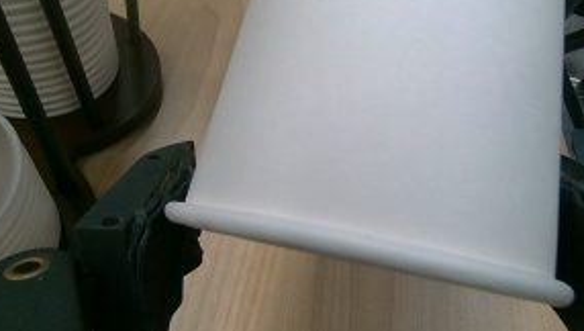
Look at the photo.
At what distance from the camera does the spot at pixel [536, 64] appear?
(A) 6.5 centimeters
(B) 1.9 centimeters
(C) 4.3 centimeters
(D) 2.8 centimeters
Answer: A
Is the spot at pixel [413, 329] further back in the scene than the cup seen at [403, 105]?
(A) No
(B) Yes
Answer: B
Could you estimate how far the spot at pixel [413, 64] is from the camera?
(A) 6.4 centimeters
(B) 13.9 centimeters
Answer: A
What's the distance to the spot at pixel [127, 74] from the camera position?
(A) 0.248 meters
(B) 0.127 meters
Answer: A
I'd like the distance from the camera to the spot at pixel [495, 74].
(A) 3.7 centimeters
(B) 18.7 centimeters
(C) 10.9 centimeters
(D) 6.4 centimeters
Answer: D
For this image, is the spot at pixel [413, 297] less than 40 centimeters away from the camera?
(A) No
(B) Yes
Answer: B
